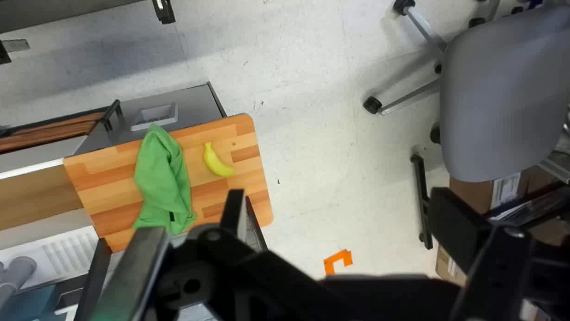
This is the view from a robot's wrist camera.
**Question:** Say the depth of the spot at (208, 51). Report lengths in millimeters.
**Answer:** Roughly 1174 millimeters from the viewpoint.

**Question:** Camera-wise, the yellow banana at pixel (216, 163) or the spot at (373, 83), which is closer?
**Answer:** The yellow banana at pixel (216, 163) is closest.

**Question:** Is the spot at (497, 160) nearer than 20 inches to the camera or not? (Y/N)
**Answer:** N.

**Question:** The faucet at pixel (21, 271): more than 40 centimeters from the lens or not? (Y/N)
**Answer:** Y.

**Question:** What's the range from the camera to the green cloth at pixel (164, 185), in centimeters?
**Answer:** The depth is 69.2 centimeters.

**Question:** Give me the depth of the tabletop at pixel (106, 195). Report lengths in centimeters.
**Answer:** Depth: 71.2 centimeters.

